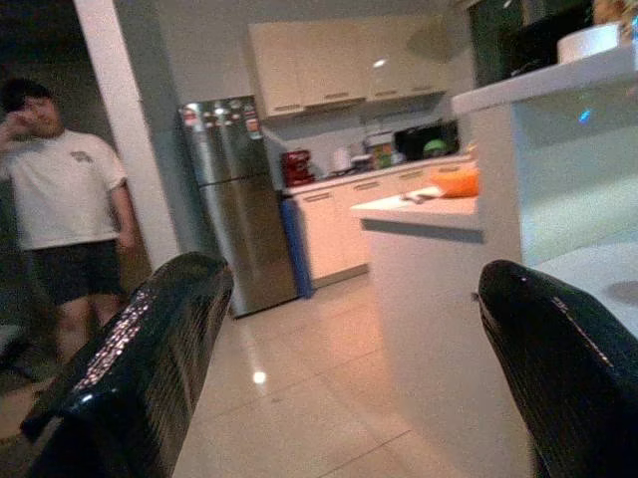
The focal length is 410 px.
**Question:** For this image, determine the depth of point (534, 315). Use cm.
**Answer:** 7.9 cm

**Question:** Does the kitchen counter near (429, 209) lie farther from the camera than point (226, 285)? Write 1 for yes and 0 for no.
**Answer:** 1

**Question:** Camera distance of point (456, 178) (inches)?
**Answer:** 43.0 in

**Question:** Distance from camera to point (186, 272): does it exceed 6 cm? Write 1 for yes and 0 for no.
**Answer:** 1

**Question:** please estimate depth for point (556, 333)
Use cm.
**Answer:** 7.3 cm

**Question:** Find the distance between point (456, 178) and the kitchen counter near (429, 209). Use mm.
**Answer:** 146 mm

